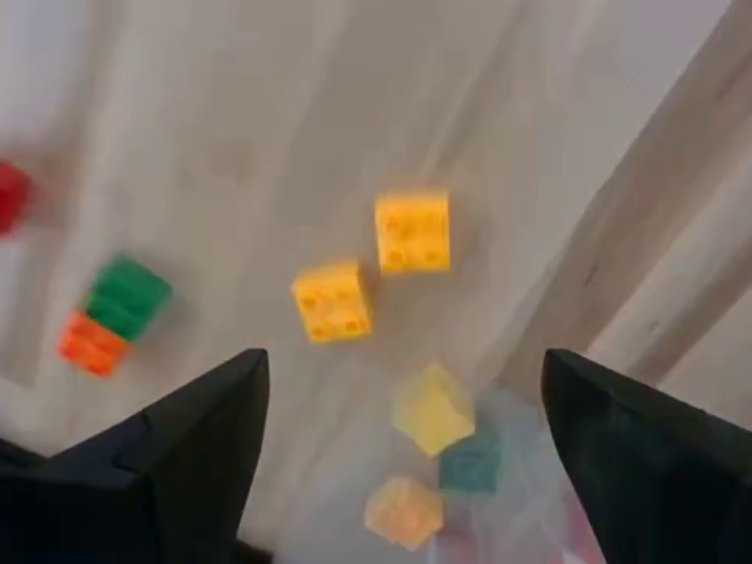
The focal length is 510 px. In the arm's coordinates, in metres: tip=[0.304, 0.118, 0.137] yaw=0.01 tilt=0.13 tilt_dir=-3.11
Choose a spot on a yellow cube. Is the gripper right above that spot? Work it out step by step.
Yellow cube: at (412, 213)
Where the gripper would land: (425, 235)
Gap right in the picture ≈ -0.005 m
Gap up in the picture ≈ 0.009 m
Picture right, in the arm's axes = (cos(yaw), sin(yaw)) = (cos(0.01), sin(0.01)) = (1.000, 0.010)
Picture up, in the arm's axes = (-sin(yaw), cos(yaw)) = (-0.010, 1.000)
Move = gap right × picture right + gap up × picture up = -0.005 × (1.000, 0.010) + 0.009 × (-0.010, 1.000) = (-0.005, 0.009) m
Target = tip + move = (0.304, 0.118) + (-0.005, 0.009) = (0.299, 0.127) m
Length of the move = √((-0.005)² + 0.009²) = 0.010 m
Lined up (within 0.02 m)? 0.010 < 0.02, so yes
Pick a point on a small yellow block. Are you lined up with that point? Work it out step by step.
Small yellow block: at (433, 401)
Where the gripper would land: (425, 235)
Gap right in the picture ≈ 0.007 m
Gap up in the picture ≈ -0.081 m
Picture right, in the arm's axes = (cos(yaw), sin(yaw)) = (cos(0.01), sin(0.01)) = (1.000, 0.010)
Picture up, in the arm's axes = (-sin(yaw), cos(yaw)) = (-0.010, 1.000)
Move = gap right × picture right + gap up × picture up = 0.007 × (1.000, 0.010) + (-0.081) × (-0.010, 1.000) = (0.008, -0.081) m
Target = tip + move = (0.304, 0.118) + (0.008, -0.081) = (0.312, 0.037) m
Length of the move = √(0.008² + (-0.081)²) = 0.081 m
Lined up (within 0.02 m)? 0.081 ≥ 0.02, so no
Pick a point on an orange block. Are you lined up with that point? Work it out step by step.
Orange block: at (91, 347)
Where the gripper would land: (425, 235)
Gap right in the picture ≈ -0.170 m
Gap up in the picture ≈ -0.062 m
Picture right, in the arm's axes = (cos(yaw), sin(yaw)) = (cos(0.01), sin(0.01)) = (1.000, 0.010)
Picture up, in the arm's axes = (-sin(yaw), cos(yaw)) = (-0.010, 1.000)
Move = gap right × picture right + gap up × picture up = -0.170 × (1.000, 0.010) + (-0.062) × (-0.010, 1.000) = (-0.169, -0.064) m
Target = tip + move = (0.304, 0.118) + (-0.169, -0.064) = (0.135, 0.054) m
Length of the move = √((-0.169)² + (-0.064)²) = 0.181 m
Lined up (within 0.02 m)? 0.181 ≥ 0.02, so no
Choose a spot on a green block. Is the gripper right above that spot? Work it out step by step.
Green block: at (130, 292)
Where the gripper would land: (425, 235)
Gap right in the picture ≈ -0.145 m
Gap up in the picture ≈ -0.034 m
Picture right, in the arm's axes = (cos(yaw), sin(yaw)) = (cos(0.01), sin(0.01)) = (1.000, 0.010)
Picture up, in the arm's axes = (-sin(yaw), cos(yaw)) = (-0.010, 1.000)
Move = gap right × picture right + gap up × picture up = -0.145 × (1.000, 0.010) + (-0.034) × (-0.010, 1.000) = (-0.145, -0.035) m
Target = tip + move = (0.304, 0.118) + (-0.145, -0.035) = (0.159, 0.083) m
Length of the move = √((-0.145)² + (-0.035)²) = 0.149 m
Lined up (within 0.02 m)? 0.149 ≥ 0.02, so no
